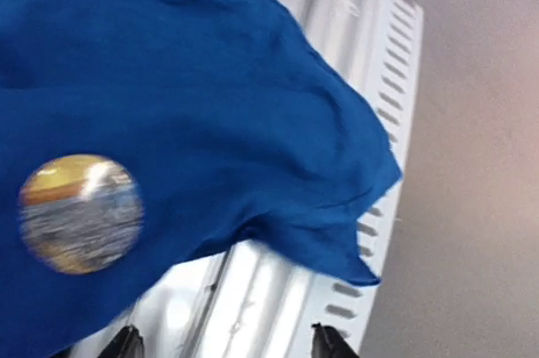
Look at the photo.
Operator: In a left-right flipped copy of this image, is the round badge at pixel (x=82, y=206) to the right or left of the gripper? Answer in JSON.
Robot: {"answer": "right"}
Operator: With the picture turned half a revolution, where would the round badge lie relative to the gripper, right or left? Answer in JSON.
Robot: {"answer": "right"}
